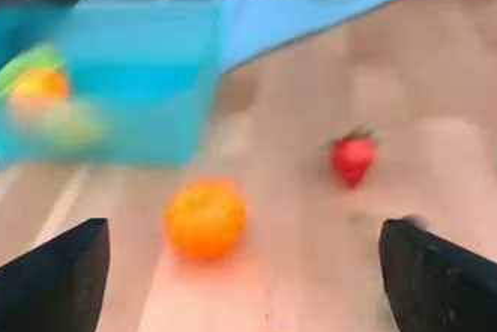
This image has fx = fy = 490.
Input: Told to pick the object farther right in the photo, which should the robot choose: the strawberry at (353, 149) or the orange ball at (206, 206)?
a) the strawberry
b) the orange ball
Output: a)
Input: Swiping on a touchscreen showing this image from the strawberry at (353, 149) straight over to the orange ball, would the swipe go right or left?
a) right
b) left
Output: b)
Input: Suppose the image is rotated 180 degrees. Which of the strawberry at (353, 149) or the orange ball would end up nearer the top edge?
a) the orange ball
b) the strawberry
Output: a)
